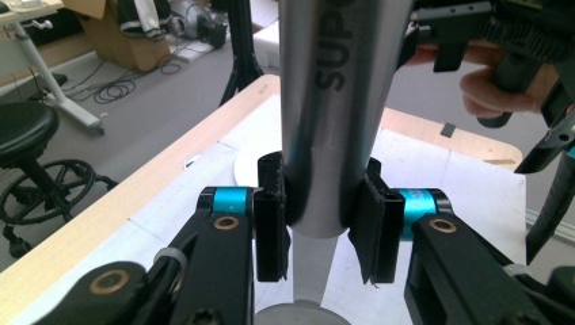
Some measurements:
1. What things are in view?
There is a gripper, a metal cylinder, a table, a stool, a cardboard box, cables and part of a person's hand.
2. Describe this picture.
A black gripper holds a shiny metal cylinder above a table partly covered in white, with a stool and a cardboard box in the background.
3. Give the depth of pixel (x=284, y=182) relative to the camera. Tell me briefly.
About 9.1cm.
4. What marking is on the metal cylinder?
It has dark capital letters running along its side, including "SUP".
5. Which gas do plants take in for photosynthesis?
Carbon dioxide
